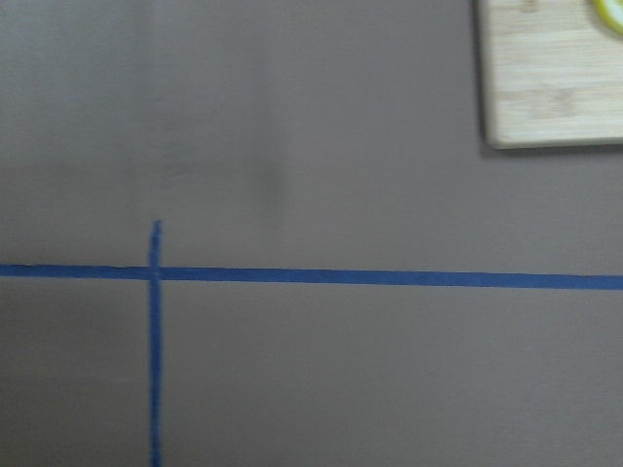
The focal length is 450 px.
What's the depth of the surface at <214, 113> in this frame, in cm? Answer in JSON.
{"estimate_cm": 33.7}
i need the depth for the surface at <202, 111>
Give it in cm. Answer in JSON.
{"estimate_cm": 33.8}
Report the depth value at the surface at <21, 395>. Give it in cm. Answer in JSON.
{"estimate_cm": 35.5}
